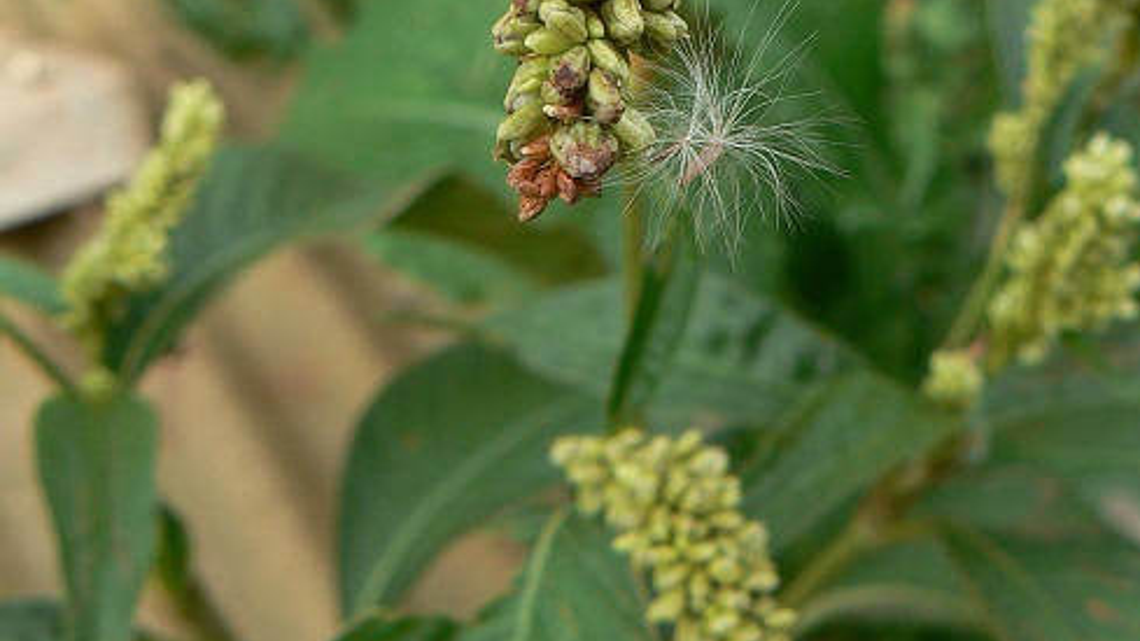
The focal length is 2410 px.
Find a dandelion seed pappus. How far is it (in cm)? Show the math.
Position in the image: (733, 136)
Endpoints: (695, 243), (784, 10)
Size in the image = sqrt((784 - 695)^2 + (243 - 10)^2) = 249 px
True size ≈ 1.9 cm
Distance from the camera = focal length * true size / size in the image = 2410 * 1.9 / 249 = 18.4 cm
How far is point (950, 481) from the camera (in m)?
0.26
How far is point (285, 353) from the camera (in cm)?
37.9
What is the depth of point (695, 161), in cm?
17.4
